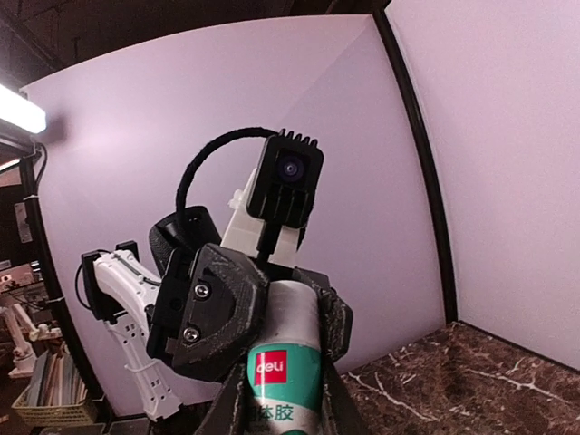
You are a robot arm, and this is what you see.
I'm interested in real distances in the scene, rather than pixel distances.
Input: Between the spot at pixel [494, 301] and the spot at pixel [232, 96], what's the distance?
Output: 82.1cm.
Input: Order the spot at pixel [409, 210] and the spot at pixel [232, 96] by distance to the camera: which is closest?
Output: The spot at pixel [232, 96].
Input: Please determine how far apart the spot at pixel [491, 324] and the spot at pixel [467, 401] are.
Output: 29.0cm.
